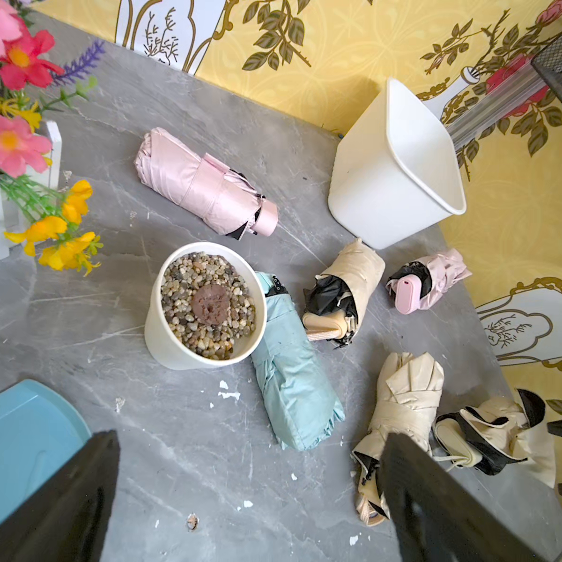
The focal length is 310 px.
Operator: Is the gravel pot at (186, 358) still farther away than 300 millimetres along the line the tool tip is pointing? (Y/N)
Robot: N
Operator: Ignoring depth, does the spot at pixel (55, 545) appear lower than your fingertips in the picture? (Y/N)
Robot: Y
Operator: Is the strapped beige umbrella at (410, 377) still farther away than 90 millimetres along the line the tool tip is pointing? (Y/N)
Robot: Y
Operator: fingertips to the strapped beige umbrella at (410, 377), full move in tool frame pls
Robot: 19.3 centimetres right, then 18.1 centimetres down, then 21.3 centimetres forward
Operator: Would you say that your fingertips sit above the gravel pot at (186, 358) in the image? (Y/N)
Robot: N
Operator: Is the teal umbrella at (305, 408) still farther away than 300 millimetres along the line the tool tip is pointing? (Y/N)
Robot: N
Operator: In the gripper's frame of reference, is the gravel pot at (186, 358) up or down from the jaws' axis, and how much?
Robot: 5.9 centimetres down
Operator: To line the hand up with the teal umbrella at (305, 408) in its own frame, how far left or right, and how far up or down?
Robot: 5.3 centimetres right, then 14.3 centimetres down
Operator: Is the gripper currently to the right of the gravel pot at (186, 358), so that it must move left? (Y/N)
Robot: Y
